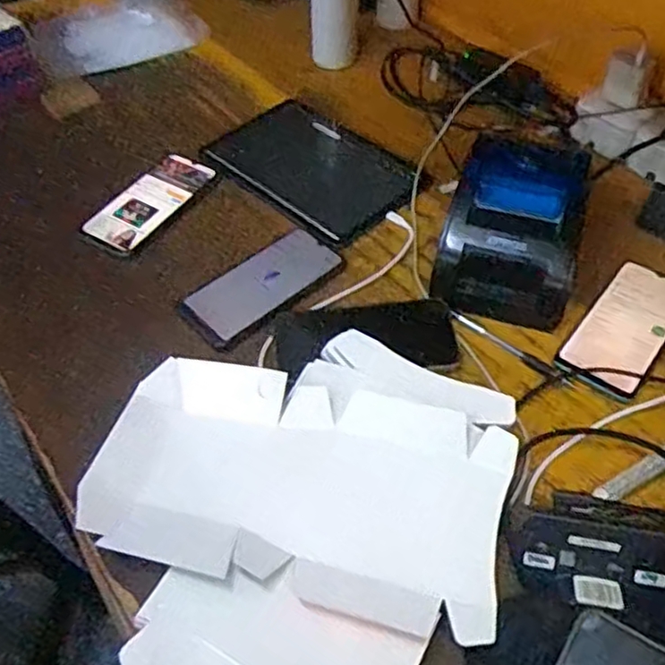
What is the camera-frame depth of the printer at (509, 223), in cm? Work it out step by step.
Edges: (529, 143), (491, 320)
Actual span across the line of sight: about 17.8 cm
Apparent span = sqrt((529 - 491)^2 + (320 - 143)^2) = 181 px
Focal length: about 700 px
Depth = focal length * actual span / apparent span = 700 * 17.8 / 181 = 68.8 cm
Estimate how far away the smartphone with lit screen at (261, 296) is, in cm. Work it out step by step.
Edges: (201, 333), (330, 248)
Actual span across the line of sight: about 15.8 cm
Apparent span = sqrt((330 - 201)^2 + (333 - 248)^2) = 154 px
Depth = focal length * actual span / apparent span = 700 * 15.8 / 154 = 71.8 cm
